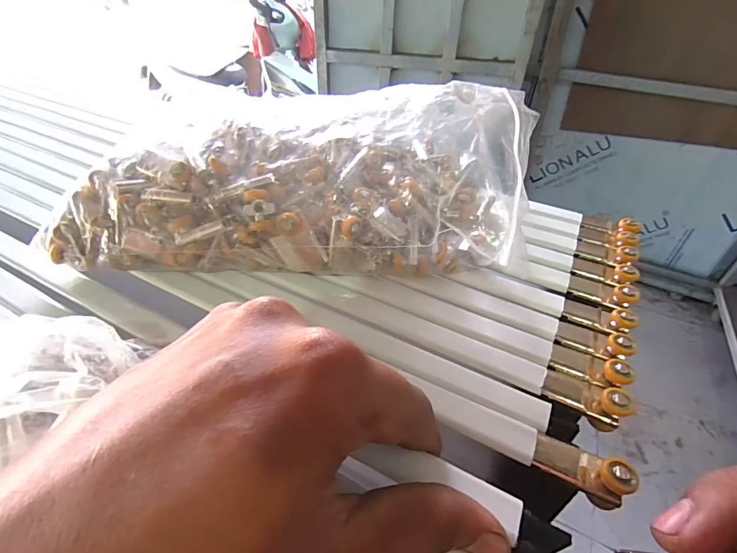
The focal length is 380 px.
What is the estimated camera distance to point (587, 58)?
137.2 centimetres

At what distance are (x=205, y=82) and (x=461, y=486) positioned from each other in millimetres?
2435

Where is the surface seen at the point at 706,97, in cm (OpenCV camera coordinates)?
(108.8, -57.5, 123.0)

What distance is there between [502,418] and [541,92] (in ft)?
5.117

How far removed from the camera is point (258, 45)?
167.6 centimetres

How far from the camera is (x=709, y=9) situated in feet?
3.686

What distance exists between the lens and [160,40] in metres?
1.832

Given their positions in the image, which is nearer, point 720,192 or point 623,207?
point 720,192

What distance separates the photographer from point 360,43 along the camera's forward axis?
4.121 ft

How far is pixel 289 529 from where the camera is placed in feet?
0.291

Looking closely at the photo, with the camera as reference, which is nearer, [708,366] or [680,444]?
[680,444]

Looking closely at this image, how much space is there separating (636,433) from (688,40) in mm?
1252

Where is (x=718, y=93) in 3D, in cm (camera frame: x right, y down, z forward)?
(109.9, -57.4, 120.2)

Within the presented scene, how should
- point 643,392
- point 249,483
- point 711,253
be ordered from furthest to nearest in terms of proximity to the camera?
point 711,253 > point 643,392 > point 249,483

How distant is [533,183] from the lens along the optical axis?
69.58 inches

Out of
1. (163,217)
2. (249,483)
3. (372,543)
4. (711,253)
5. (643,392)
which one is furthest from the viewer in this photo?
(711,253)

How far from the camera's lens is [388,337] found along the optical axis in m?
0.198

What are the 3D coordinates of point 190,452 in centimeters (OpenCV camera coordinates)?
(-4.0, 3.9, 8.5)

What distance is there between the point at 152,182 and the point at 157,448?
0.172 m

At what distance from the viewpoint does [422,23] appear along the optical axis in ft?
3.869

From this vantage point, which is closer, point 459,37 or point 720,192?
point 459,37

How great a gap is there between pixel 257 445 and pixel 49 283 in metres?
0.214

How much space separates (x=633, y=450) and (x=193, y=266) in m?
1.442
